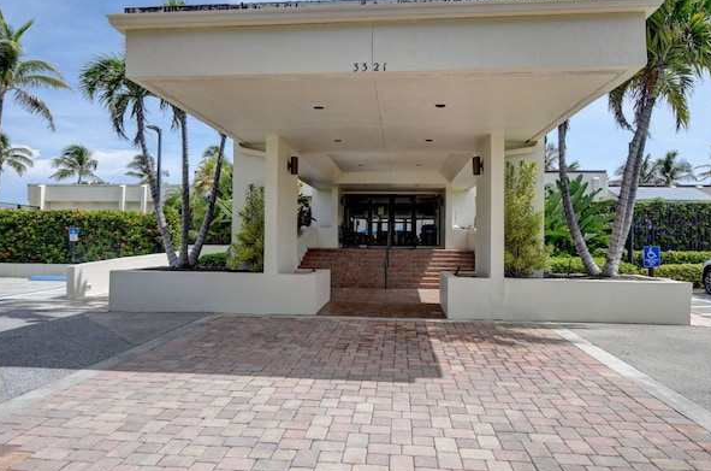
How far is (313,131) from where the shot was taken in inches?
344

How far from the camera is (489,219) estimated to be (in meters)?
8.57

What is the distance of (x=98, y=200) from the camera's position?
31669mm

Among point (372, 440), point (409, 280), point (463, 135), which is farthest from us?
point (409, 280)

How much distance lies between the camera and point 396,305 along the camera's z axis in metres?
9.97

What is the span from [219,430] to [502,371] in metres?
3.11

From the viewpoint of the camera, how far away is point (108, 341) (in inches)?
251

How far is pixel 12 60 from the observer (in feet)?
62.1

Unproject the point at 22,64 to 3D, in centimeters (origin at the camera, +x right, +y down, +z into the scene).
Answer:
(-1401, -719, 1948)

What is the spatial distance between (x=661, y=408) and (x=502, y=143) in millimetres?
5475

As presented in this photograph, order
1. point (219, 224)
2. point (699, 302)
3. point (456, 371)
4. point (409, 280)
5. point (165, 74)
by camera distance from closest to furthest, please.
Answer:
point (456, 371) → point (165, 74) → point (699, 302) → point (409, 280) → point (219, 224)

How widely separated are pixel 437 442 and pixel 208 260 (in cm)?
1300

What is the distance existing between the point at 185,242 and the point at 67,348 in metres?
4.49

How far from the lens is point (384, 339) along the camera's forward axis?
6629 mm

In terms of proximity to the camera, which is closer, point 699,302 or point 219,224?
point 699,302

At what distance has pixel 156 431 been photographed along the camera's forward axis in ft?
11.6

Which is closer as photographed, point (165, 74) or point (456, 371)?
point (456, 371)

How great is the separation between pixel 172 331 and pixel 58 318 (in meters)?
2.58

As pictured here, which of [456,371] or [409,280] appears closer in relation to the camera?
[456,371]

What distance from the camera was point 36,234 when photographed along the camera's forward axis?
637 inches

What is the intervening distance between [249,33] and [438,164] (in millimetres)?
8086

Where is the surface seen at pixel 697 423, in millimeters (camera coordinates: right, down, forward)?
(2800, 1537, 3793)

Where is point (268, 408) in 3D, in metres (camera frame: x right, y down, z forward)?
(-0.74, 1.49, 4.00)
